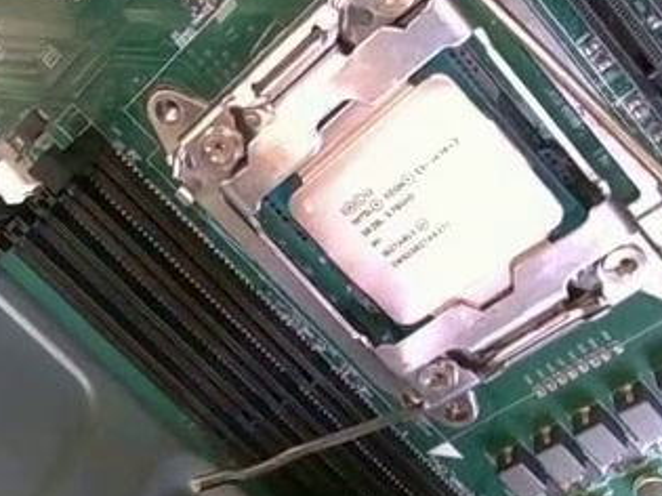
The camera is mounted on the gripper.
From the viewpoint of this photo, the point at (276, 217) is 17 centimeters away.
The 3D distance between the cpu cover at (574, 276) and the point at (276, 217) comes to 6 centimeters.
The cpu cover at (574, 276) lies at roughly 17 centimeters from the camera.
The actual distance between the point at (396, 66) and the point at (438, 272) is close to 4 centimeters.
Of the point at (133, 476) and the point at (280, 62), nearest the camera position is the point at (280, 62).
From the point at (185, 17) to the point at (566, 55) it is 7 centimeters.
The point at (396, 66) lies at roughly 15 centimeters from the camera.
